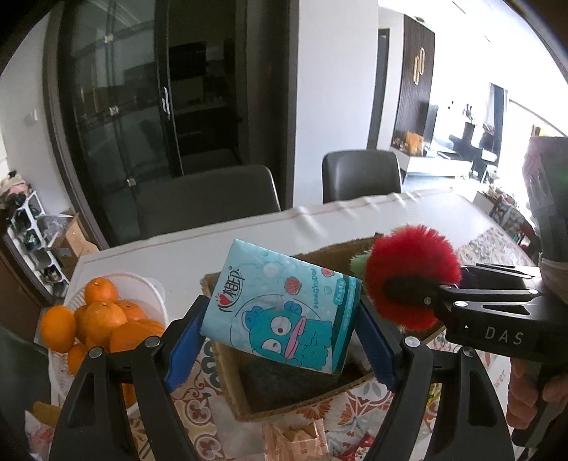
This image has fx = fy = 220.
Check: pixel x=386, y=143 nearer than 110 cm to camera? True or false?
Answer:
false
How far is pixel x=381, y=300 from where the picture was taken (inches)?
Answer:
I'd estimate 5.3 in.
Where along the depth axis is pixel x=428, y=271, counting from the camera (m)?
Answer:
Close to 0.114 m.
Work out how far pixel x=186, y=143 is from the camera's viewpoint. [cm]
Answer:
Roughly 259.9 cm from the viewpoint.
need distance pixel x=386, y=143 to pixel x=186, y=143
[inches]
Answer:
Estimated: 107.2 in.
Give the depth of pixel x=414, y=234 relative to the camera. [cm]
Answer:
Approximately 12.8 cm.
